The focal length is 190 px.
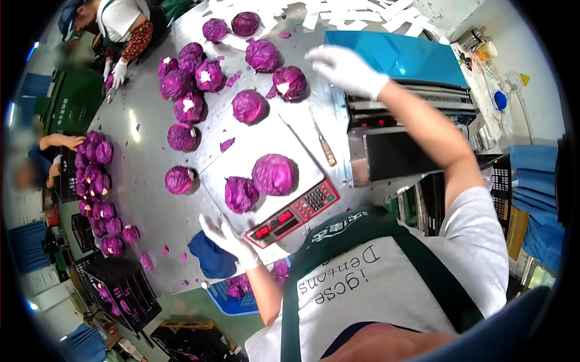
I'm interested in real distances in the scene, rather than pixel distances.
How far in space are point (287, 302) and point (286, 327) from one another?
4.8 cm

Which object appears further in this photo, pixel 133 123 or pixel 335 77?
pixel 133 123

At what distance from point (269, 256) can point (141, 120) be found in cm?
80.4

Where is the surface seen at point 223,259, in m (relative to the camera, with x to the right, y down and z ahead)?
(-0.225, 0.273, 0.583)

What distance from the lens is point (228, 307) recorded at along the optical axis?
3.257ft

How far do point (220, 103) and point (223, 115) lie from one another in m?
0.05

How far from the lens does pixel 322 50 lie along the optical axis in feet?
0.90

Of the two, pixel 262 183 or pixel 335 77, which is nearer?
pixel 335 77

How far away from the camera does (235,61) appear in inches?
22.54

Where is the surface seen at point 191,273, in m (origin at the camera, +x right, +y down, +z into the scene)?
(-0.416, 0.401, 0.659)

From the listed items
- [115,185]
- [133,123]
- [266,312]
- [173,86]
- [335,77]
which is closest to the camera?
[335,77]

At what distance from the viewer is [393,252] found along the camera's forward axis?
8.36 inches

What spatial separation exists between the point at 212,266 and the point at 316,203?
45.2 cm

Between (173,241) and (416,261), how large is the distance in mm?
820

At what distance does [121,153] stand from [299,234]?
937 millimetres

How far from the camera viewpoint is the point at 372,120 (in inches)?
16.79

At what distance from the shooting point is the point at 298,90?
48.9cm

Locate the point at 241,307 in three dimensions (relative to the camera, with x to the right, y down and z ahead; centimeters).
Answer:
(-30.2, 83.2, 99.2)

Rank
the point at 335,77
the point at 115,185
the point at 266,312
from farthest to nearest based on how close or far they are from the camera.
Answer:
the point at 115,185 > the point at 266,312 > the point at 335,77

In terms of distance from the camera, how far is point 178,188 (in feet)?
1.77

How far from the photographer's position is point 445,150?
0.23 m

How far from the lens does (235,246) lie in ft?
1.28
